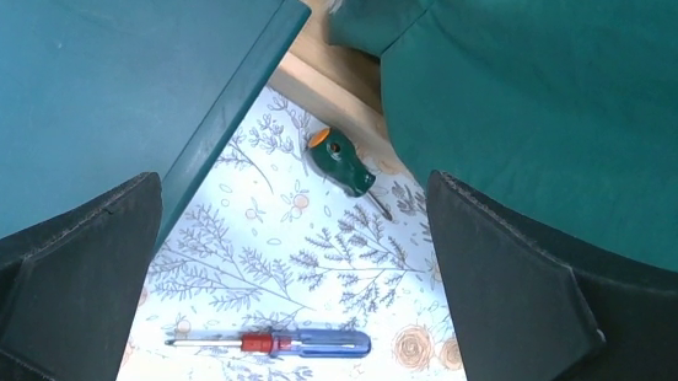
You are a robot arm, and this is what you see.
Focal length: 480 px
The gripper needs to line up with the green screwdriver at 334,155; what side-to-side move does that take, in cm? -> right 3 cm
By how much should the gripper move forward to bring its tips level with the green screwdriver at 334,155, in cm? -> 14 cm
